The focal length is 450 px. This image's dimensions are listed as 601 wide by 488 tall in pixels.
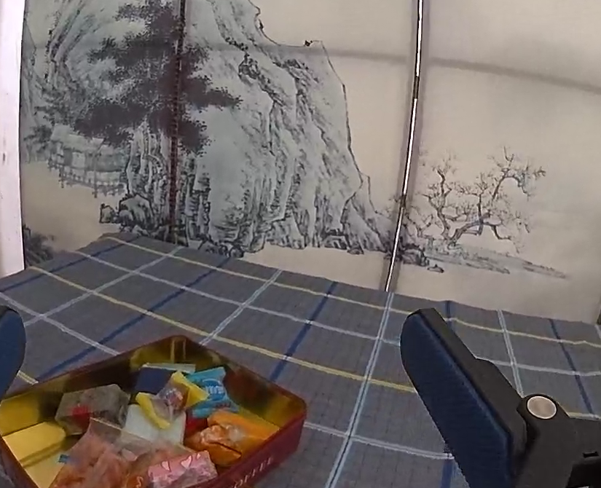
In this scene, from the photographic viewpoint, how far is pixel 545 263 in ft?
2.67

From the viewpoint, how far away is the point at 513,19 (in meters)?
0.71

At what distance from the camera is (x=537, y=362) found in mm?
578

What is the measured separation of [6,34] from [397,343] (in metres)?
1.18

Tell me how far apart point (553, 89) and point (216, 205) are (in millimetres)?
740

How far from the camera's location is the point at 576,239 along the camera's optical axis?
2.566 feet

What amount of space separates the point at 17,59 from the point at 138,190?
1.690 feet

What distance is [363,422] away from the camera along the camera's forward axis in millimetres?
444

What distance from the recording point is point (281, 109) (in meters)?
0.87

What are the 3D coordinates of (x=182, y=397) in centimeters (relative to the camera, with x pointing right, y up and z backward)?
(-9.8, -13.8, -37.1)

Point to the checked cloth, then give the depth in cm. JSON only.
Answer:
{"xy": [355, 340], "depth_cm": 61.5}

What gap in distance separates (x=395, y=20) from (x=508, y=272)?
21.15 inches

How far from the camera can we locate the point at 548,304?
82.6cm

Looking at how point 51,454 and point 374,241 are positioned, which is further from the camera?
point 374,241

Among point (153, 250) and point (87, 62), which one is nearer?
point (153, 250)

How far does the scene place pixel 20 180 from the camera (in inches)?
41.09

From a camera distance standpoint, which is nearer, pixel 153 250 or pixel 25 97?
pixel 153 250

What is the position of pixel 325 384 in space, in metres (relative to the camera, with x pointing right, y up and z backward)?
(0.034, -0.163, -0.507)
